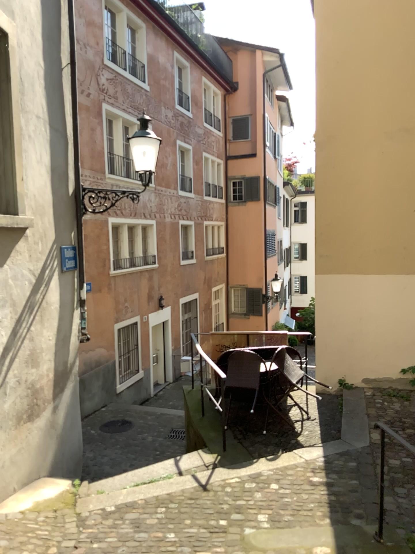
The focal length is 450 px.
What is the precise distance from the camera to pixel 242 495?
4.06m

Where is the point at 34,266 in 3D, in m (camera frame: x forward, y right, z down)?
(4.68, -1.79, -0.09)

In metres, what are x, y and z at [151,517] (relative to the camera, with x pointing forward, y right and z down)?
(3.55, -0.45, 1.89)

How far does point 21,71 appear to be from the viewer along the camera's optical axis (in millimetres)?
4285

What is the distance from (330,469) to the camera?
4.45 meters

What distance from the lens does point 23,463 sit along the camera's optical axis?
4.47 meters

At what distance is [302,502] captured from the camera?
3795 mm

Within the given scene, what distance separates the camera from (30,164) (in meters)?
4.51

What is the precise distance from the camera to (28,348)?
4.53 metres

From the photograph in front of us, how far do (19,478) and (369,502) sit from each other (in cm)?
320

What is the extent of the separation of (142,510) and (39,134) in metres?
3.77

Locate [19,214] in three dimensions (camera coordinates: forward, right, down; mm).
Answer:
(4297, -1786, -577)

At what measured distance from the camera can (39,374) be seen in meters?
4.93

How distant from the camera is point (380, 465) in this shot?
3.17 m
